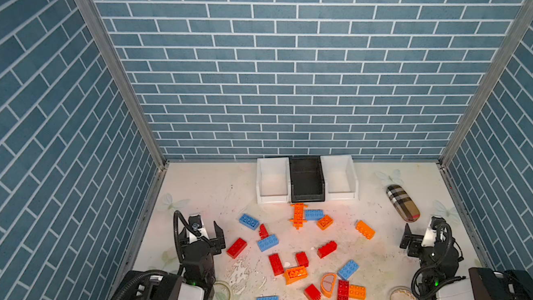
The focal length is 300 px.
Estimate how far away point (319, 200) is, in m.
1.064
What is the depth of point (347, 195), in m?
1.079
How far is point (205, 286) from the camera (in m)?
0.727
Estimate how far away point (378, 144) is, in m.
1.212
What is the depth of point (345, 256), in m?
0.969
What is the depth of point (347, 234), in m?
1.020
